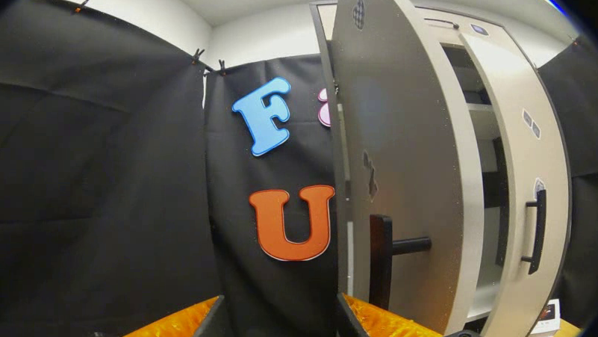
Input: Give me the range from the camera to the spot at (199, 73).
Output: 93.1 cm
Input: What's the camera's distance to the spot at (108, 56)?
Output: 49.7 cm
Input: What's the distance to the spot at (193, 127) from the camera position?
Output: 87.3 cm
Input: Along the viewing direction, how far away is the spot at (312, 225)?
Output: 85.6 cm
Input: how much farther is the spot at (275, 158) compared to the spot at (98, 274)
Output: 52.8 cm
